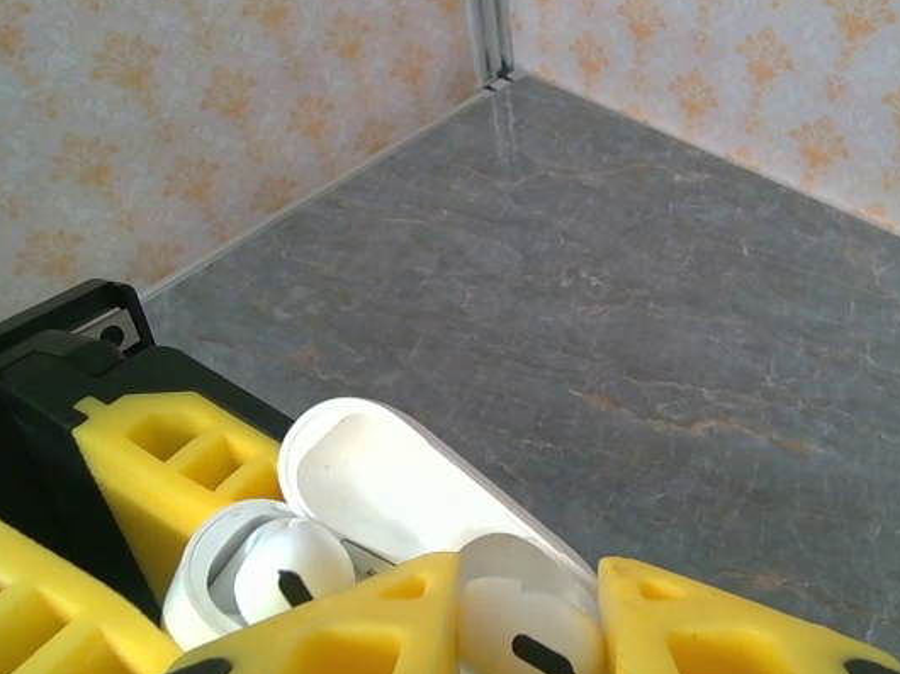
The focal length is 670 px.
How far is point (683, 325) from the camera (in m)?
0.54
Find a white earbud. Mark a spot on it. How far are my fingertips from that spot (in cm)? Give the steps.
Where the fingertips would meet: at (537, 587), depth ≈ 9.3 cm
White earbud: at (292, 562), depth ≈ 8.6 cm
Forward = object depth - fingertip depth = 8.6 - 9.3 = -0.7 cm
Right of the fingertips ≈ -3.2 cm
Down from the fingertips ≈ -0.6 cm
Distance = √(forward² + right² + down²) = √((-0.7)² + (-3.2)² + (-0.6)²) = 3.3 cm
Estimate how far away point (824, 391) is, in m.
0.48
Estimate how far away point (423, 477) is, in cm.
10.0
